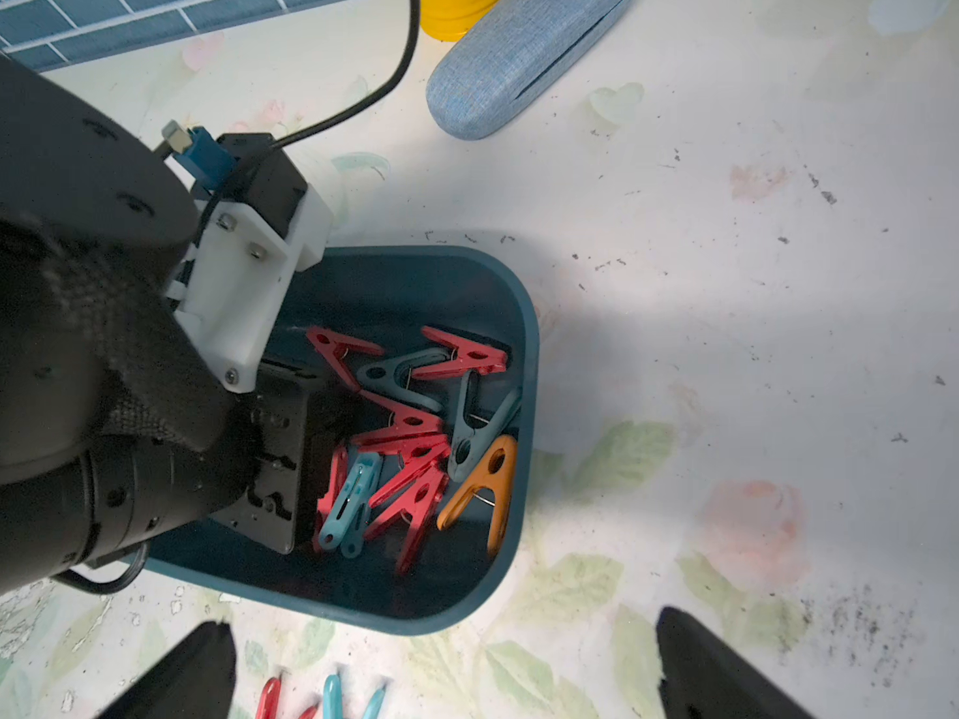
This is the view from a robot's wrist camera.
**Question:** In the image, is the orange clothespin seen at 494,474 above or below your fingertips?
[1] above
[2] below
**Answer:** 1

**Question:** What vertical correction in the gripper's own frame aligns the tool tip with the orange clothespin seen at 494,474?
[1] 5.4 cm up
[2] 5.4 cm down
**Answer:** 2

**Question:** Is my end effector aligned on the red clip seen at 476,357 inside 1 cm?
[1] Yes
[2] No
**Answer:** 2

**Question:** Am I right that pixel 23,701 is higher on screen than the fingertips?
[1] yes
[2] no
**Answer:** 2

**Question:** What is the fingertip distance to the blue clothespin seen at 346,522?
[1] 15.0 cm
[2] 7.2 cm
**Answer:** 1

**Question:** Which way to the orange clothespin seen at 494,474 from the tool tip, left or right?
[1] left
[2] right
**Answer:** 2

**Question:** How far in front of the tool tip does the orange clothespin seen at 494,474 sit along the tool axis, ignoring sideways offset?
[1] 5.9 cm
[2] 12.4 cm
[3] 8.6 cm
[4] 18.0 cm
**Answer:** 2

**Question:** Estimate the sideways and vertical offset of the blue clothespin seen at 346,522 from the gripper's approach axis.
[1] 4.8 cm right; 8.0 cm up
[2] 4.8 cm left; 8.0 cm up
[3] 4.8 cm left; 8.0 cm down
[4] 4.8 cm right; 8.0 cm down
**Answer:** 3

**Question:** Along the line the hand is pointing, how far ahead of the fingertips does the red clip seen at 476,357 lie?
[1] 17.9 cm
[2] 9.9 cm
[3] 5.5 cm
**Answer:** 1

